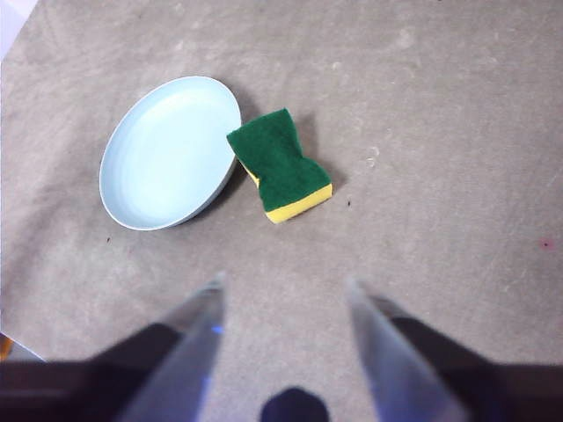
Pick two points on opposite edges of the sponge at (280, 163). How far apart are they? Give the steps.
Actual size ≈ 10.1 cm
Edges: (257, 118), (305, 210)
Size in the image = √((305 - 257)² + (210 - 118)²) = 104 px
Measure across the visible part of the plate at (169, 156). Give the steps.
Actual size ≈ 19.4 cm
Edges: (110, 215), (232, 94)
Size in the image = √((232 - 110)² + (215 - 94)²) = 172 px
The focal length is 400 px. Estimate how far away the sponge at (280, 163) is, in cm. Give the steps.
Depth = focal length · actual size / size in the image = 400 · 10.1 / 104 = 38.8 cm
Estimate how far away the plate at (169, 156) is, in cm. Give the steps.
Depth = focal length · actual size / size in the image = 400 · 19.4 / 172 = 45.1 cm
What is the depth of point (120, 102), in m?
0.572
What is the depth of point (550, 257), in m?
0.293
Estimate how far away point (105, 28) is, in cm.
65.9
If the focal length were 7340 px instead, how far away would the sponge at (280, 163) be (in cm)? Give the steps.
Depth = focal length · actual size / size in the image = 7340 · 10.1 / 104 = 712.8 cm
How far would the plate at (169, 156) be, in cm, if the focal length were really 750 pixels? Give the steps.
Depth = focal length · actual size / size in the image = 750 · 19.4 / 172 = 84.6 cm
